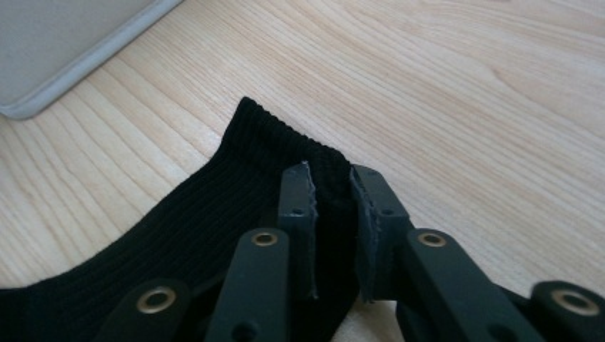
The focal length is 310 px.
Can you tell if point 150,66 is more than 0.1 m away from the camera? Yep.
